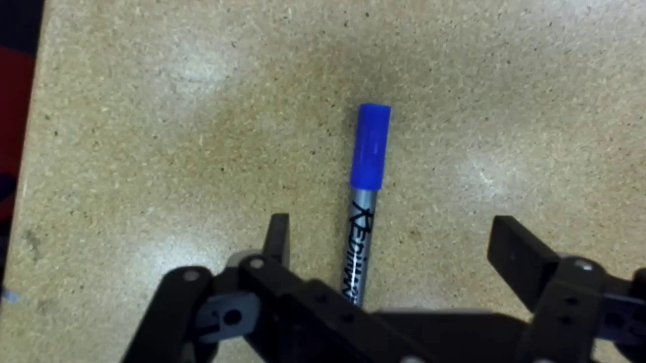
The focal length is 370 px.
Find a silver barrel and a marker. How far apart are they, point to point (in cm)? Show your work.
Silver barrel: at (362, 197), depth ≈ 21.2 cm
Marker: at (366, 175), depth ≈ 20.9 cm
Gap in the image plane ≈ 1.3 cm
Depth gap = 21.2 − 20.9 = 0.3 cm
Distance = √(gap in the image plane² + depth gap²) = √(1.3² + 0.3²) = 1.3 cm
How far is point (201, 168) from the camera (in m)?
0.21
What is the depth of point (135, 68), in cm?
20.0
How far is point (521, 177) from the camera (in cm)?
23.7
